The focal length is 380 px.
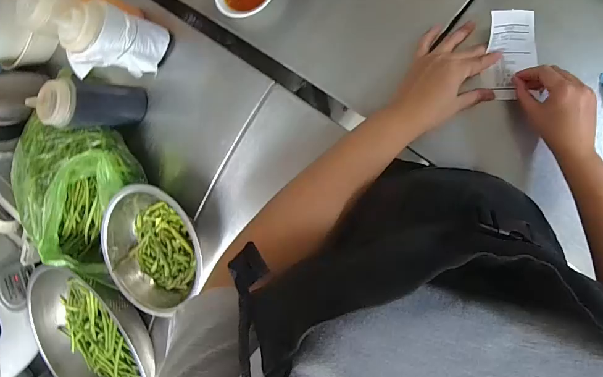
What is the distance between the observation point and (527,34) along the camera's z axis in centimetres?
39.1

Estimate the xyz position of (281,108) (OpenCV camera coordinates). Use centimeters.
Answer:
(-2.8, -9.9, 47.3)

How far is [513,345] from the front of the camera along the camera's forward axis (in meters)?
0.154

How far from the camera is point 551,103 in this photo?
12.92 inches

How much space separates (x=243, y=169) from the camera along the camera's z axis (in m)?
0.496

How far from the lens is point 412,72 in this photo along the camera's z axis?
15.88 inches

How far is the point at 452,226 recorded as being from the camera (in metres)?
0.258

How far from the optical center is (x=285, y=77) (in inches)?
18.65

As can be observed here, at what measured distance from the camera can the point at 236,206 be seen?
0.505m

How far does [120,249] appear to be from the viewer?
511 mm
